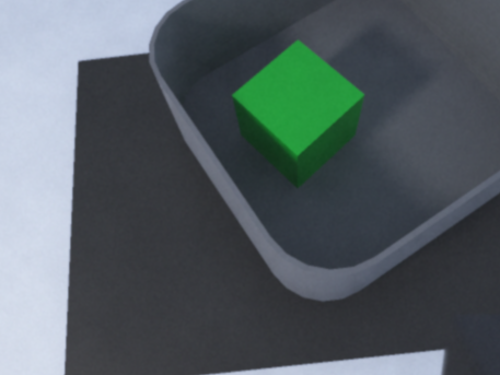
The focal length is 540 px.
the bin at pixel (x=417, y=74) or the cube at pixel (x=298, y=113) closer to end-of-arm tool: cube
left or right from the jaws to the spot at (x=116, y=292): left
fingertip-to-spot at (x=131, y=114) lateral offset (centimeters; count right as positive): -8.9
